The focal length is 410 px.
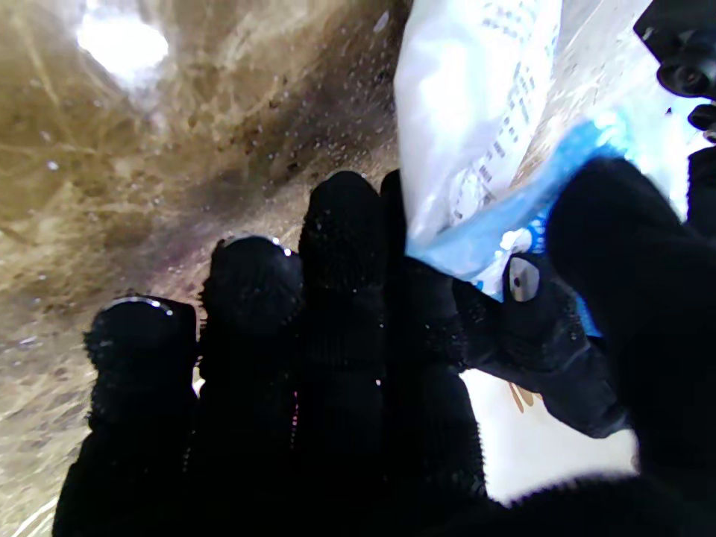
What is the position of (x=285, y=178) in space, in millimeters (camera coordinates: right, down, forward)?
(-22, -27, 121)

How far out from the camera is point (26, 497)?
134 mm

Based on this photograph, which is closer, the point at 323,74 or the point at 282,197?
the point at 323,74

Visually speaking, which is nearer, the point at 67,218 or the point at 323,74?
the point at 67,218

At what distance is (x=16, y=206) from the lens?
2.82 inches

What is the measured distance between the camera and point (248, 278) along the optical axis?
2.85 inches

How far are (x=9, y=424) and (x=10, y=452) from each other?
0.050 feet

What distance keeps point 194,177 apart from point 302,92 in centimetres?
3.5

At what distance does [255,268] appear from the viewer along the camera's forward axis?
2.85 inches

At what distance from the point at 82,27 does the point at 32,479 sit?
0.145 m

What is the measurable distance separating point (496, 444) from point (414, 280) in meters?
0.668

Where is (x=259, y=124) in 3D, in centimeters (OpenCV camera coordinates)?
(-2.5, -3.6, 10.0)

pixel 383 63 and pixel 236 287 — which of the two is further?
pixel 383 63

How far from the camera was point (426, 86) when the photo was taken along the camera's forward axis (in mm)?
88

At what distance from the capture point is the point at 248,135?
10.0cm

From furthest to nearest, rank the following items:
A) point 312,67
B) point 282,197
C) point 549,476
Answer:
point 549,476 > point 282,197 > point 312,67

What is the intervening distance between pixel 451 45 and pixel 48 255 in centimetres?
9.6

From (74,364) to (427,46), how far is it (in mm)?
122

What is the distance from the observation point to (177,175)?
9.3cm

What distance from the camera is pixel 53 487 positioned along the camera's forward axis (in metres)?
0.142

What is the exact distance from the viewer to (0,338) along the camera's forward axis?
0.088 m

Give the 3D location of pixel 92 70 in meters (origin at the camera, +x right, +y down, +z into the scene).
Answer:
(-0.045, -0.034, 0.066)

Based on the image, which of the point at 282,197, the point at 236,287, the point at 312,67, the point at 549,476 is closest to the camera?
the point at 236,287
